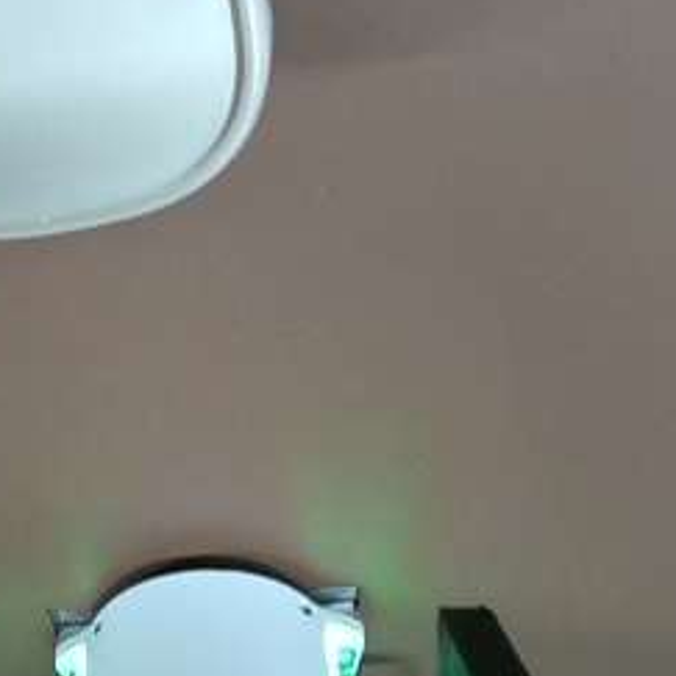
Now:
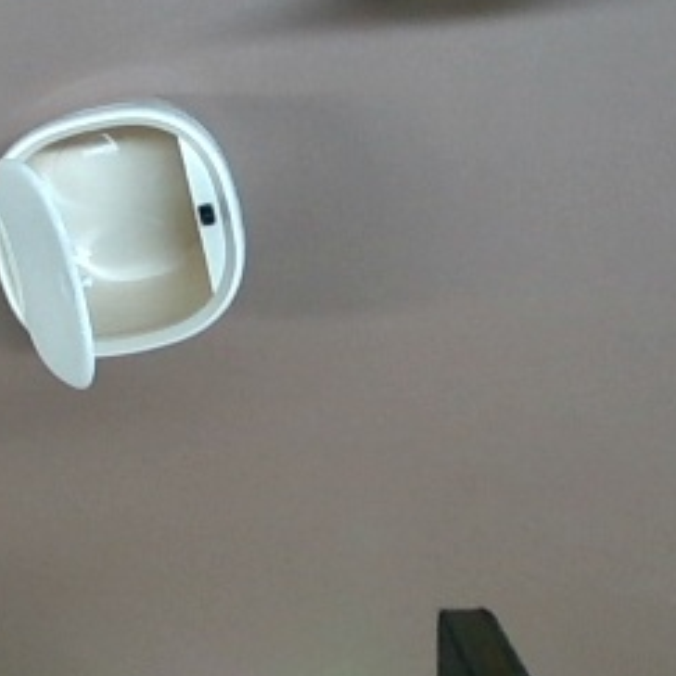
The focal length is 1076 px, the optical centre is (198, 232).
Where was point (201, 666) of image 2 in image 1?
[198, 493]
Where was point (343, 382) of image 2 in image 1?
[413, 162]
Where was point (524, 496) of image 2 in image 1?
[655, 304]
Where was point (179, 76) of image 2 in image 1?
out of view
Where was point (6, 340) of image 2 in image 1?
out of view
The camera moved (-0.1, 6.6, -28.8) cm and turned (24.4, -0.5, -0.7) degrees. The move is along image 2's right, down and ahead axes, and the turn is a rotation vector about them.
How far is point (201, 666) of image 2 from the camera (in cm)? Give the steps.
In image 1: (198, 493)
Lens distortion: small
Without the rotation = (198, 493) rotated by (-24.4, 0.5, 0.7) degrees = (201, 1074)
Disparity in y = 1074 - 666 = 408 px
Pixels from centre = 1074 - 232 = 842 px
Depth = (focal length * move down - pixels from centre * move ahead) / disparity = (1076 * 6.6 - 842 * (-28.8)) / 408 = (7101.6 - (-24249.6)) / 408 = 31351.2 / 408 = 76.8 cm
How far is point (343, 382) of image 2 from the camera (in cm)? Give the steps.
In image 1: (413, 162)
Lens distortion: small
Without the rotation = (413, 162) rotated by (-24.4, 0.5, 0.7) degrees = (436, 641)
Disparity in y = 641 - 382 = 259 px
Pixels from centre = 641 - 232 = 409 px
Depth = (focal length * move down - pixels from centre * move ahead) / disparity = (1076 * 6.6 - 409 * (-28.8)) / 259 = (7101.6 - (-11779.2)) / 259 = 18880.8 / 259 = 72.9 cm
